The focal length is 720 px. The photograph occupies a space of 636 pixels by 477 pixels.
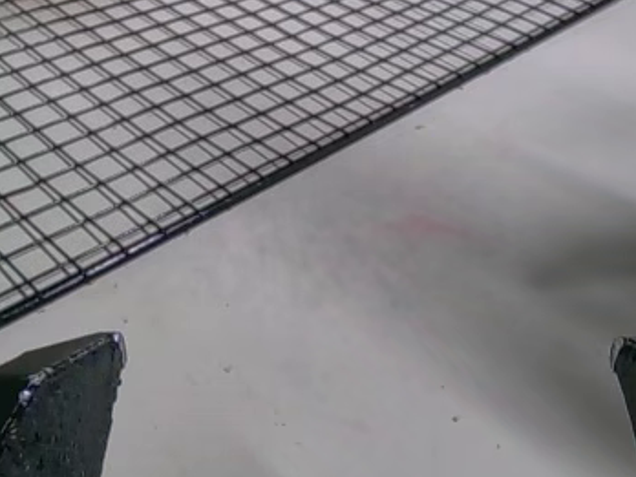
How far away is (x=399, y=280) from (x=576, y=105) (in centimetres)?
12.5

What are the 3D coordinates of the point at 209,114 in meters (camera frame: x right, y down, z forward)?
(-0.038, -0.043, 0.255)

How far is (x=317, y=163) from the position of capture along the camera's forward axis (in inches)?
9.22

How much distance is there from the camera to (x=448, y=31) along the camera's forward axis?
315mm

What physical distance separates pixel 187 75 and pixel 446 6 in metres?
0.130

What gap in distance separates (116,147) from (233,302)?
0.082m

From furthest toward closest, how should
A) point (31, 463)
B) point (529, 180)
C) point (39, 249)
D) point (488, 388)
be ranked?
1. point (529, 180)
2. point (39, 249)
3. point (488, 388)
4. point (31, 463)

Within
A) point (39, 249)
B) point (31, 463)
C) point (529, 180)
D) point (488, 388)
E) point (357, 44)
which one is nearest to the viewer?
point (31, 463)

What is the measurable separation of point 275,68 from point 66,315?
0.141 meters

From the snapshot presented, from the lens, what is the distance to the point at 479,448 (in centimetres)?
15.6

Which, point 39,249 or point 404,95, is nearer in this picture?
point 39,249

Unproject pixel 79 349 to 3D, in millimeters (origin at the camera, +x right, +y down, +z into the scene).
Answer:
(-30, 14, 91)

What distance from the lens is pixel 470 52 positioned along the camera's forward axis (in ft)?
0.992

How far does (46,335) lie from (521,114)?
0.183 meters

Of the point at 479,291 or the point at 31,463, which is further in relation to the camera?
the point at 479,291

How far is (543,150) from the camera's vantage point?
9.89 inches

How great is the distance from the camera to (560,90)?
0.928ft

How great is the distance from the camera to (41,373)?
3.08 inches

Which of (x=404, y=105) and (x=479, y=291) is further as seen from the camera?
(x=404, y=105)

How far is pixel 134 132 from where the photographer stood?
243 millimetres

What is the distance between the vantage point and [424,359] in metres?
0.175

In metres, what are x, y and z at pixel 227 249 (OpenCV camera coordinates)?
(-0.025, 0.003, 0.200)

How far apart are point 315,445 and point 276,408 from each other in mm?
13
